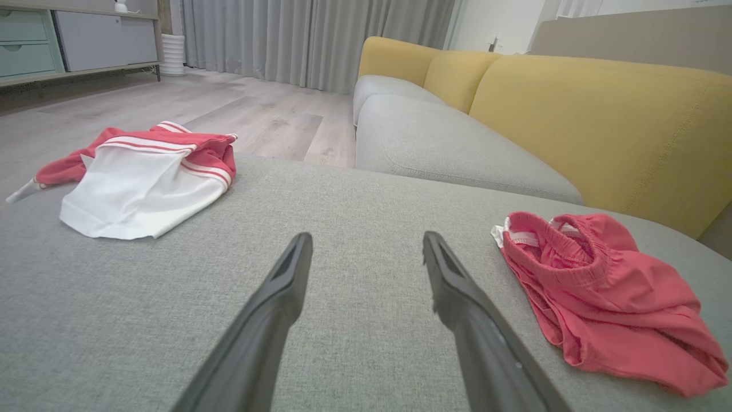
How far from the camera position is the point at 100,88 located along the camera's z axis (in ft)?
6.225

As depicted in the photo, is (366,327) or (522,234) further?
(522,234)

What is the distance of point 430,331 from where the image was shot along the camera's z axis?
0.206 metres

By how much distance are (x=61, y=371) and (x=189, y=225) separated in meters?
0.138

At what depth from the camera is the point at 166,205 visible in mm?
268

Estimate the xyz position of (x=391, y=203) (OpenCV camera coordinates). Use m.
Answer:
(0.032, -0.019, 0.356)

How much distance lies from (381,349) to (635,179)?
0.808m

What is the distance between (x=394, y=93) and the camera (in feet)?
5.156

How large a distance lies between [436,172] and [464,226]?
0.333 m

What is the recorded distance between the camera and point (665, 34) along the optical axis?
867mm

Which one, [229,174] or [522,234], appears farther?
[229,174]

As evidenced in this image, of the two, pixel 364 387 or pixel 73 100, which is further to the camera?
pixel 73 100

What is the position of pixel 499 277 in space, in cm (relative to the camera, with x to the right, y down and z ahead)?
(12.7, 5.6, 26.6)

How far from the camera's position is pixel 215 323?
185 mm

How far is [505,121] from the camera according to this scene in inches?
47.68

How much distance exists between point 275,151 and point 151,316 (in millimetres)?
1397

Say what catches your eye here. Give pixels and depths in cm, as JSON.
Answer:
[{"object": "red garment", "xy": [600, 292], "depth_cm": 21.2}]

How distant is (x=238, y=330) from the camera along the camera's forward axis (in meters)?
0.066
